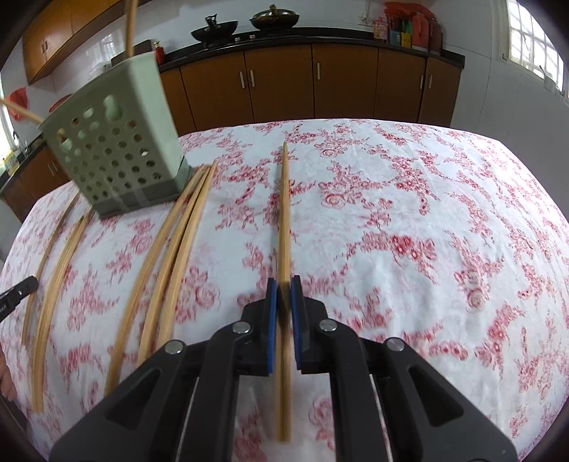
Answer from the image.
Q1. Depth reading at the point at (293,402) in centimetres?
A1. 8.7 centimetres

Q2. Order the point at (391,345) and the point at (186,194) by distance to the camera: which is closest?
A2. the point at (391,345)

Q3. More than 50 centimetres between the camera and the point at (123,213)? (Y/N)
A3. N

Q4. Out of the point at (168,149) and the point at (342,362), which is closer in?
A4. the point at (342,362)

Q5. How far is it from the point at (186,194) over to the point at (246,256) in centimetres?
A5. 9.6 centimetres

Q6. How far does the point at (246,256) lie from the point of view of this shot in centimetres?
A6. 14.8 centimetres

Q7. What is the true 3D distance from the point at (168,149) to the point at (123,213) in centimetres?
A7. 9.3 centimetres

